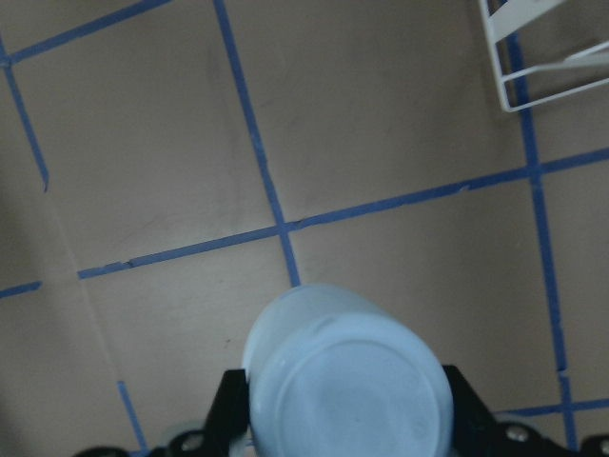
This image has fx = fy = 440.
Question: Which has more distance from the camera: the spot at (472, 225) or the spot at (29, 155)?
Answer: spot at (29, 155)

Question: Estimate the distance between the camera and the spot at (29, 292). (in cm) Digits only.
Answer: 52.7

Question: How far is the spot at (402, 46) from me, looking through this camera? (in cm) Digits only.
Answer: 38.5

